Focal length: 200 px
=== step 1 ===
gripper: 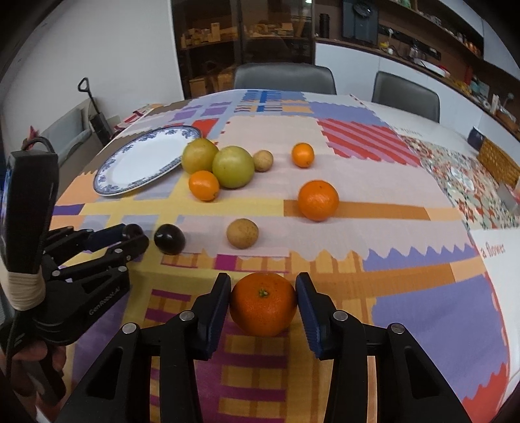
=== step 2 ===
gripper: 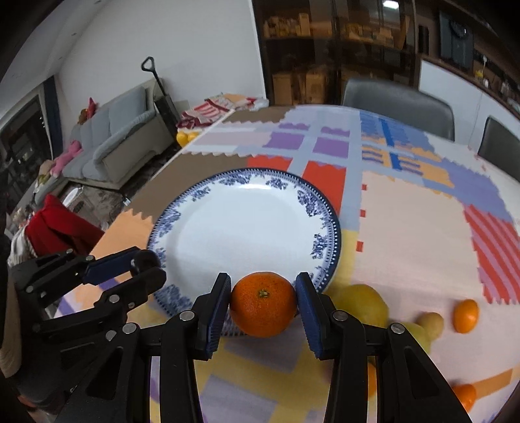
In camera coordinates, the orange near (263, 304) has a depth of 4.0in.
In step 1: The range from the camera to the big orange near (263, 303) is 3.9in.
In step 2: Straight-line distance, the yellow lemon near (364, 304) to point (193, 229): 7.8in.
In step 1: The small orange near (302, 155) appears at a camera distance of 9.4in.
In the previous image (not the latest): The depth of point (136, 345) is 2.0in.
